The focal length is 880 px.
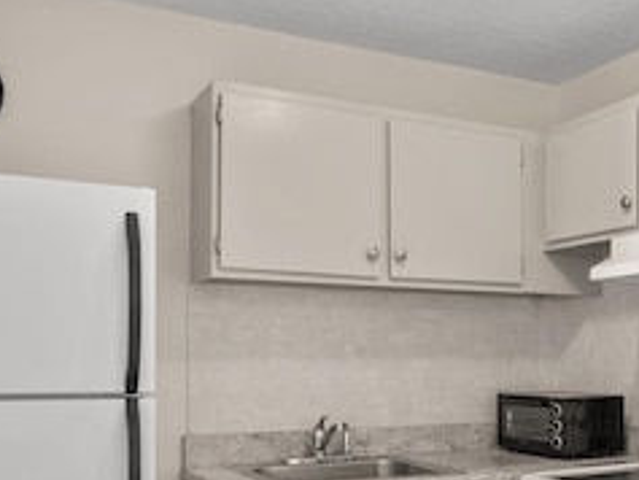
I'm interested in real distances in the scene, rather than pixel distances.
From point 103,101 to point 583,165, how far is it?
161cm

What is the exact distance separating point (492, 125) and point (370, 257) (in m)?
0.81

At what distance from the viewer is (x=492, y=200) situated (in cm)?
317

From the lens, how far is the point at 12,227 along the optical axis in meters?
2.13

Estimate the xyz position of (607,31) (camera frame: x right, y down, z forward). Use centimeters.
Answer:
(102, -73, 312)

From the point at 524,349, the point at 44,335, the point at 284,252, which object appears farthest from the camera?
the point at 524,349

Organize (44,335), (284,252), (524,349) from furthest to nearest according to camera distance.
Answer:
(524,349) → (284,252) → (44,335)

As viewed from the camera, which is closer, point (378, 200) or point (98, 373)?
point (98, 373)

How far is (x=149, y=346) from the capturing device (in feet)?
7.24

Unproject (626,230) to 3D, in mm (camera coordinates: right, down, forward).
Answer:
(1019, -35, 2848)

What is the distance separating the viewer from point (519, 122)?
3650 millimetres

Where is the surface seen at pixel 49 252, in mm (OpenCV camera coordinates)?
(-601, 40, 2152)

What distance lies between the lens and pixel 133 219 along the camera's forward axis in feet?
7.32

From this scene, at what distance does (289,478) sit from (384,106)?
1.40m

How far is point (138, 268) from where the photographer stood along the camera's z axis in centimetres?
220

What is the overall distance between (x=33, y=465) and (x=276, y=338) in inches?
46.6

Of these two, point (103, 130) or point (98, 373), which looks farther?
point (103, 130)

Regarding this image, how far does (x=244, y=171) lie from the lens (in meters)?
2.89

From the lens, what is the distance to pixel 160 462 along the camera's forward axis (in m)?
2.92

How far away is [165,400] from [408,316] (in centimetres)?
94

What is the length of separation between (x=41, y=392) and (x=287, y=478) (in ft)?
3.41

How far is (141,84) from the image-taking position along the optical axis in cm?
312
